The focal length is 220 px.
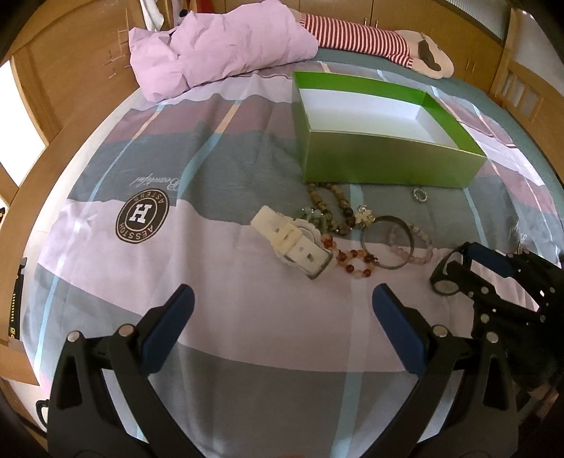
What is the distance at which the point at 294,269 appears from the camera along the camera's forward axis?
0.195 metres

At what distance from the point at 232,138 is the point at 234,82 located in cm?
24.3

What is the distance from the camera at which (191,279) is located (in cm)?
17.8

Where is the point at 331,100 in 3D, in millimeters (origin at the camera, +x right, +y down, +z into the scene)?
(89, -219, 334)

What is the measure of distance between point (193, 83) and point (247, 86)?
0.137 m

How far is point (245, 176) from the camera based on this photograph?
0.256m

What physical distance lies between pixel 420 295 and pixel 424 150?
15.7 centimetres

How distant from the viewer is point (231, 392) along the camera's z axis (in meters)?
0.133

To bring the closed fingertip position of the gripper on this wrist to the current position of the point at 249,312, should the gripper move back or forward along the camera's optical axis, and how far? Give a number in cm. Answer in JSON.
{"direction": "forward", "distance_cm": 4.3}

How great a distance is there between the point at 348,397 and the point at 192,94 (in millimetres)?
578

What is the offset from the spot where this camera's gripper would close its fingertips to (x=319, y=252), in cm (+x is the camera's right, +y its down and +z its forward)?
(2.7, -1.5, 1.9)

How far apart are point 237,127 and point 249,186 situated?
134mm

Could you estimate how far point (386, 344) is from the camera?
15.4cm

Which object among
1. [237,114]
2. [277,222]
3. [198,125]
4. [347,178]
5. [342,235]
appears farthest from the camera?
[237,114]

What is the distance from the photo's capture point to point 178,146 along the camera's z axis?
29.5 centimetres

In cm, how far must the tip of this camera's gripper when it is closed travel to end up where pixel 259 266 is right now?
6.9

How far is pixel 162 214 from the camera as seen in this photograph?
0.226 metres

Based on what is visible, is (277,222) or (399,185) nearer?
(277,222)

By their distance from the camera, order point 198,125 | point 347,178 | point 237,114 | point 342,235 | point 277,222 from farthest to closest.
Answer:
point 237,114 > point 198,125 > point 347,178 > point 342,235 > point 277,222

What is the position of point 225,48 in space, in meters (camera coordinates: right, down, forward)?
(-0.140, -0.433, 0.392)

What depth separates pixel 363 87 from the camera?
31.5cm

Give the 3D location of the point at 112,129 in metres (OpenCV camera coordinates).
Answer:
(-0.389, -0.216, 0.349)

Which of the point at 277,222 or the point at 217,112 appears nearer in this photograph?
the point at 277,222

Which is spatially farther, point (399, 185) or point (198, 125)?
point (198, 125)

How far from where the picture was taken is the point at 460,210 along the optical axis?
0.765 ft

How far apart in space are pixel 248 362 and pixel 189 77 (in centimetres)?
54.4

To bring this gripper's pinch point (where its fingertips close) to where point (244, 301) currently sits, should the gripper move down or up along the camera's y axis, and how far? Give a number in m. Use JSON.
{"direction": "down", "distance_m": 0.032}
